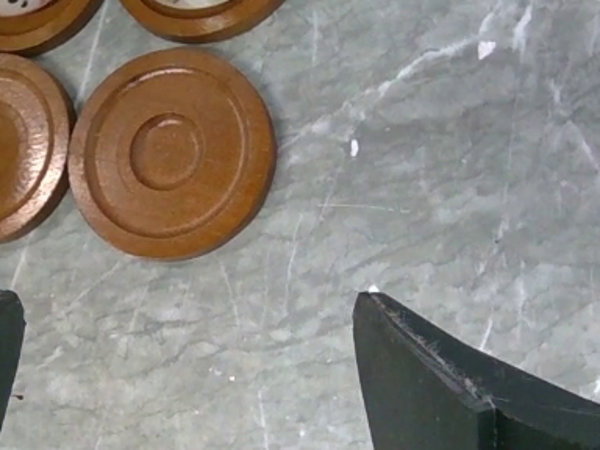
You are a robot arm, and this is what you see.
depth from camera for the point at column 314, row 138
Somewhere near 33cm.
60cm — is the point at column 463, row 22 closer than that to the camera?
yes
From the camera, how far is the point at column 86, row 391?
34cm from the camera.
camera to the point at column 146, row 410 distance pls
Its depth is about 33cm.
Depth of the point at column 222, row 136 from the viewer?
Roughly 33cm from the viewpoint.
